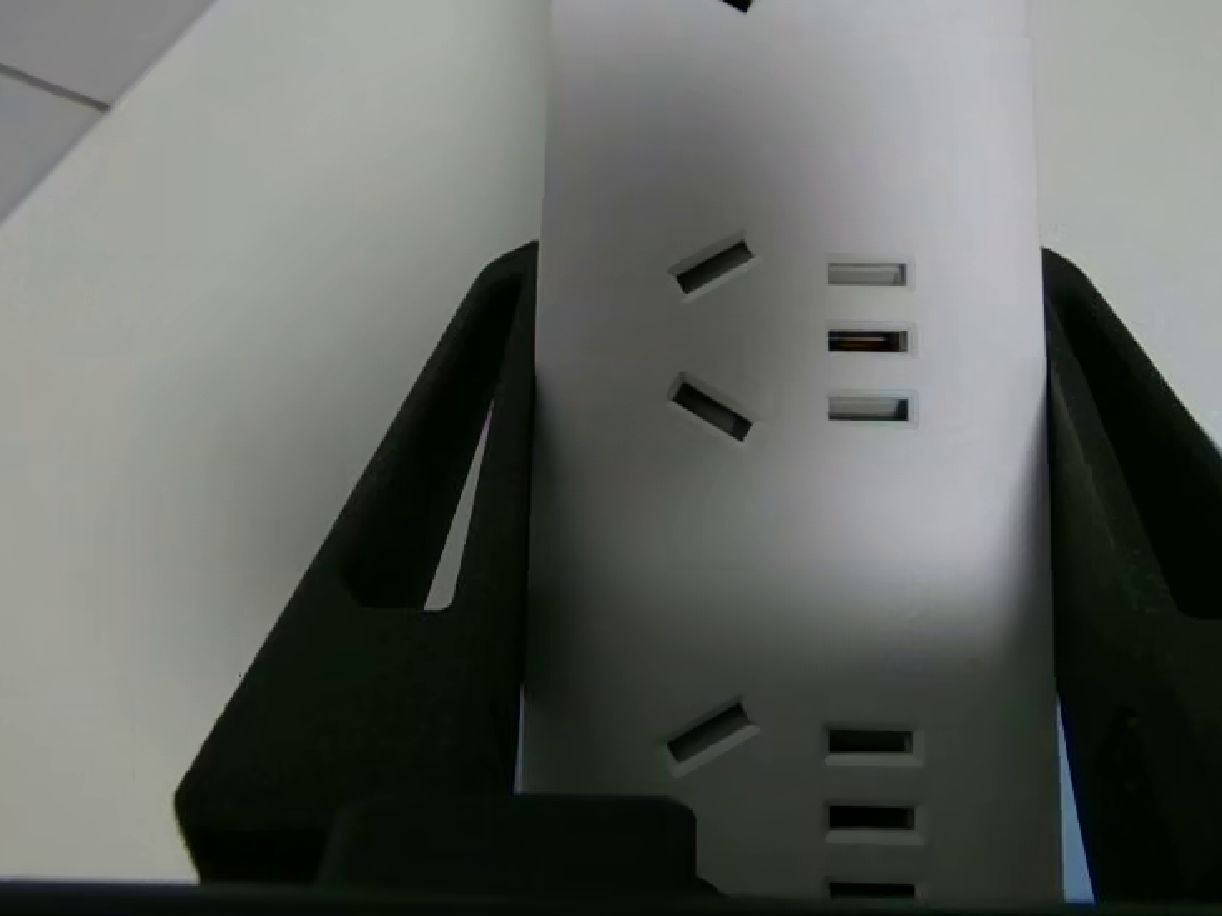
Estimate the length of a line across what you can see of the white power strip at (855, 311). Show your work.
Actual size ≈ 5.1 cm
Edges: (539, 311), (1039, 311)
Size in the image = 1039 - 539 = 500 px
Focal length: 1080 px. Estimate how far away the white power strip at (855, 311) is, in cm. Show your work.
Depth = focal length · actual size / size in the image = 1080 · 5.1 / 500 = 11.0 cm
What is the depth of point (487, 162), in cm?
33.6
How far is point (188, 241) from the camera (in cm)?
36.6
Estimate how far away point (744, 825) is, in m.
0.103
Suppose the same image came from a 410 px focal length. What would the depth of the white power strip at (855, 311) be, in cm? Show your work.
Depth = focal length · actual size / size in the image = 410 · 5.1 / 500 = 4.2 cm
